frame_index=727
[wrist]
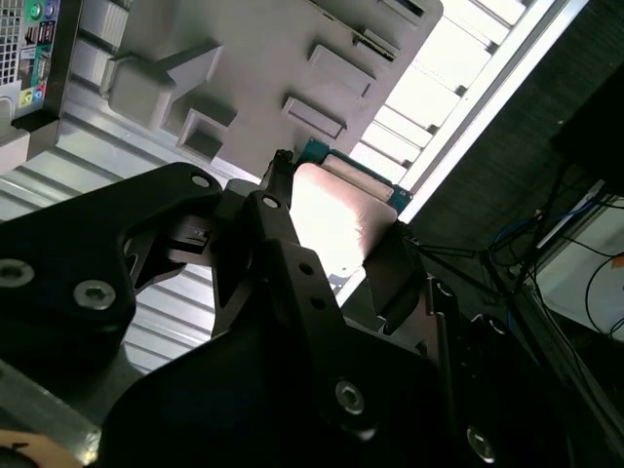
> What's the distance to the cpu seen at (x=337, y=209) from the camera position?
roughly 14.3cm
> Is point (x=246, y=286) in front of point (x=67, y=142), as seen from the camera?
yep
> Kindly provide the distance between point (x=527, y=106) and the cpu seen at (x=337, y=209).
roughly 123.7cm
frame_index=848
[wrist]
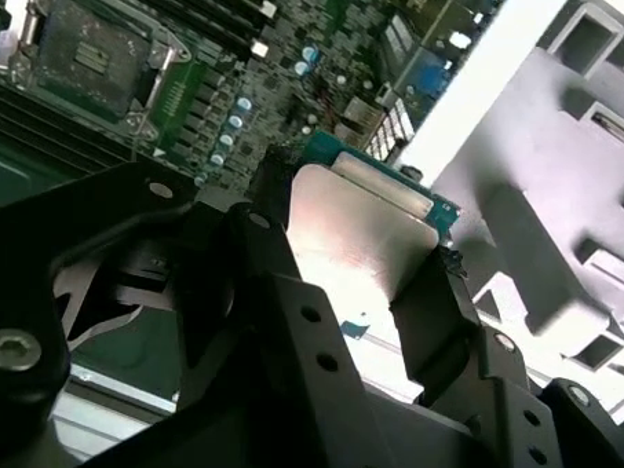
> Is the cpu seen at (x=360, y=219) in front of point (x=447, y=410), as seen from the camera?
nope
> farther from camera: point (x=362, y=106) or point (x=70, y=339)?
point (x=362, y=106)
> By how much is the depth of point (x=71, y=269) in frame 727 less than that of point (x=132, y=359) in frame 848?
21.1cm
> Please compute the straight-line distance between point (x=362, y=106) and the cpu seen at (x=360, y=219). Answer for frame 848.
roughly 19.5cm
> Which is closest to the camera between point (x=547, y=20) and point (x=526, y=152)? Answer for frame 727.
point (x=547, y=20)
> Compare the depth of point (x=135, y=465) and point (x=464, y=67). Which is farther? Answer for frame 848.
point (x=464, y=67)
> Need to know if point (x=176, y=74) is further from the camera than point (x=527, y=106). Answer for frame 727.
nope
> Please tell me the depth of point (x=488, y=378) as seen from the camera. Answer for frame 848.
roughly 10.1cm
